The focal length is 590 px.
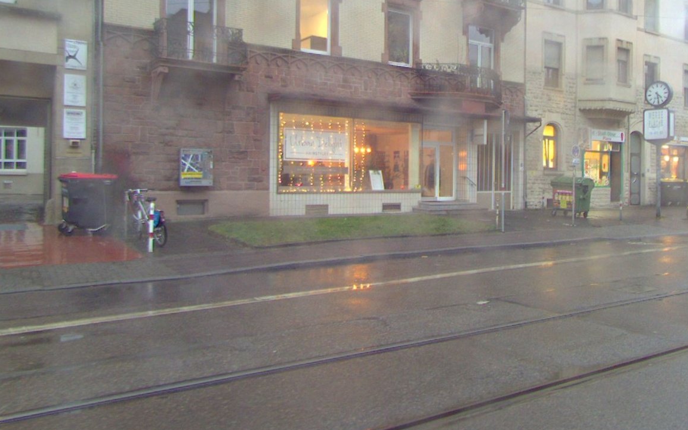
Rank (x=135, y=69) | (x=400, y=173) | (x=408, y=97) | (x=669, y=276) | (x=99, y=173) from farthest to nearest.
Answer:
1. (x=400, y=173)
2. (x=408, y=97)
3. (x=135, y=69)
4. (x=99, y=173)
5. (x=669, y=276)

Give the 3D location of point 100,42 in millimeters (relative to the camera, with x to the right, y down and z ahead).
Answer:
(-6371, -4360, 15513)

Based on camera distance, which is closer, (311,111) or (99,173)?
(99,173)

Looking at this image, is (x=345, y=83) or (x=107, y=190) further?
(x=345, y=83)

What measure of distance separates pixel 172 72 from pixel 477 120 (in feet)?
37.2

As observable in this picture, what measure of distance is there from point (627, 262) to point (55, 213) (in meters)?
13.1

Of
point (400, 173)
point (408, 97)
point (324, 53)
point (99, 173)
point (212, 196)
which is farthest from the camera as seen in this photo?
point (400, 173)

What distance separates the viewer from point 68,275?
888 centimetres

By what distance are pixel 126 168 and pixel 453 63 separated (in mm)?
12908

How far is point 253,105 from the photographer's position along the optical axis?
58.4ft

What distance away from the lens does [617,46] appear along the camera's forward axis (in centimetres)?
2579

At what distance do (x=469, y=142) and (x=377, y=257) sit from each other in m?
12.5

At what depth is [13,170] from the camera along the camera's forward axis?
3492 centimetres

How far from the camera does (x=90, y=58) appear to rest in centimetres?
1542

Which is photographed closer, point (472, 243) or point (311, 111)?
point (472, 243)

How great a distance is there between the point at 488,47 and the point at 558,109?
4575mm

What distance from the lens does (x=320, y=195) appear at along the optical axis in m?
19.2

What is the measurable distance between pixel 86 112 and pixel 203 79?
10.9ft

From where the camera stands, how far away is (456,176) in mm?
22880

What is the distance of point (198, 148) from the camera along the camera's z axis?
16741mm

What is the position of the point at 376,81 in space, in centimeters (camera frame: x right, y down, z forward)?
(116, -449, 2021)

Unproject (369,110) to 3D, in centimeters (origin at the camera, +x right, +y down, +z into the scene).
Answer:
(87, -346, 2002)

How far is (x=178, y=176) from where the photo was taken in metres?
16.5
